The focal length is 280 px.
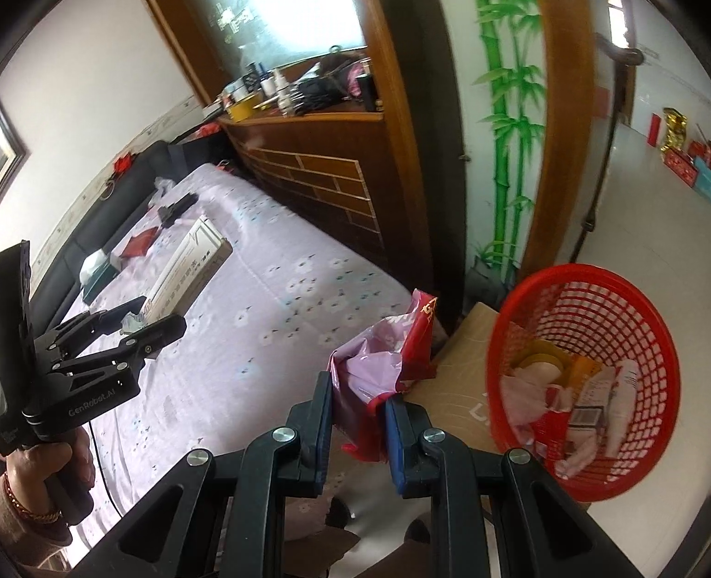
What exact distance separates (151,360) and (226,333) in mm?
159

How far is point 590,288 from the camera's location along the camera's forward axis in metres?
0.21

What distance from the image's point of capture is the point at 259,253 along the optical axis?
388mm

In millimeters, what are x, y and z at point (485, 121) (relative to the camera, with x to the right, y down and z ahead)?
(219, -288, 382)

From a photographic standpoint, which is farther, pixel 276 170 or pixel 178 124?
pixel 178 124

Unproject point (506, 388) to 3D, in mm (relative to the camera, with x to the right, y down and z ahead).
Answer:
(121, 78, 195)

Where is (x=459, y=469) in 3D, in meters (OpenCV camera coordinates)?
(0.026, 0.044, 0.056)

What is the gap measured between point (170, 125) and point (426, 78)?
1747mm

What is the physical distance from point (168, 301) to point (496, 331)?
0.812 ft

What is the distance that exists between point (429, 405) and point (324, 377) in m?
0.29

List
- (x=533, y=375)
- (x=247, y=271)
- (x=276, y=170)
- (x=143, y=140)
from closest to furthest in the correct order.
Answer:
(x=533, y=375) → (x=247, y=271) → (x=276, y=170) → (x=143, y=140)

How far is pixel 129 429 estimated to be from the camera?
0.911ft

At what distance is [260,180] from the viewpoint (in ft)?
3.47

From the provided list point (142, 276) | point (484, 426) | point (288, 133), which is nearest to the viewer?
point (484, 426)

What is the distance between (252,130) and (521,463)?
0.88m

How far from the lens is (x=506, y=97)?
31.4 centimetres

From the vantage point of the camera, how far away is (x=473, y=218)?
23.31 inches

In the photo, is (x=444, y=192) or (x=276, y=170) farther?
(x=276, y=170)

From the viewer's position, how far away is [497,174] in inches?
17.70

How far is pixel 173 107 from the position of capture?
1.23 m

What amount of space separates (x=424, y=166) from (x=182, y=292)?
405 mm

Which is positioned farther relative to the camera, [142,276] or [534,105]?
[142,276]

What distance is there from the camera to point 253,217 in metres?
0.44
